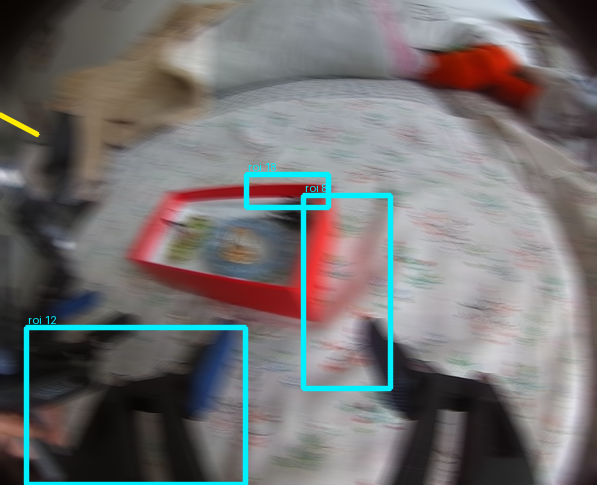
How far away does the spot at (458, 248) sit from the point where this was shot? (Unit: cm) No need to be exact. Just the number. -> 18
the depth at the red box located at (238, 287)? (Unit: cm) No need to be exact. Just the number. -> 15
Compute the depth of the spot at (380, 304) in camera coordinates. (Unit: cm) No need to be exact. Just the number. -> 17
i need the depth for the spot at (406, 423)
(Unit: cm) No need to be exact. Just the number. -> 12
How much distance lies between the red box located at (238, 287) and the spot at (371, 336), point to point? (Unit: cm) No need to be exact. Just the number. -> 9
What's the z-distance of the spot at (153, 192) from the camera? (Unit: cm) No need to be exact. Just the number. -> 36
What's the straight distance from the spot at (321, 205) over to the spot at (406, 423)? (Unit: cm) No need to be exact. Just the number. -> 17
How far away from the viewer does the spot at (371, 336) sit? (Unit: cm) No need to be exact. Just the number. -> 10
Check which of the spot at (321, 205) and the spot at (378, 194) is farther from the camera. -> spot at (378, 194)
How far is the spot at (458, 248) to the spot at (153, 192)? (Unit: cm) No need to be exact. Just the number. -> 48
